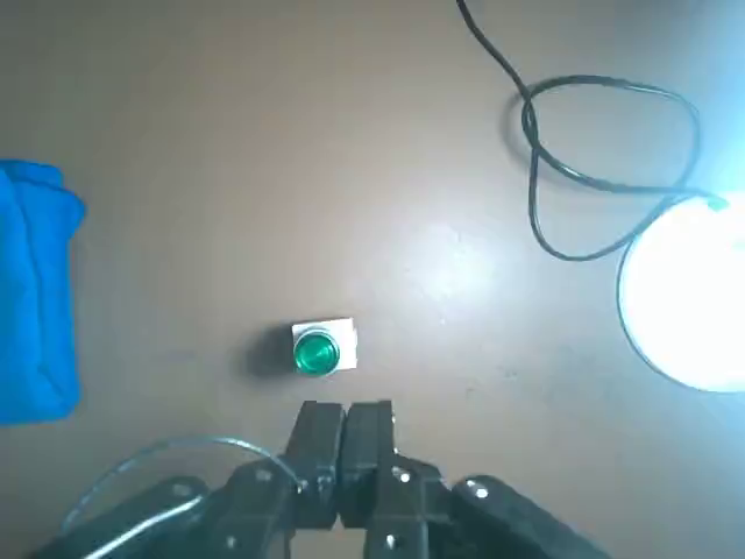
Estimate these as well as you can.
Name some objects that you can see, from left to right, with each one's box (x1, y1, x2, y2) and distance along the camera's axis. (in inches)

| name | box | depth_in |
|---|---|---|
| blue cloth | [0, 160, 85, 424] | 11.5 |
| green push button | [295, 331, 340, 376] | 9.6 |
| black cable | [456, 0, 726, 262] | 12.5 |
| round white lamp | [617, 194, 745, 392] | 12.3 |

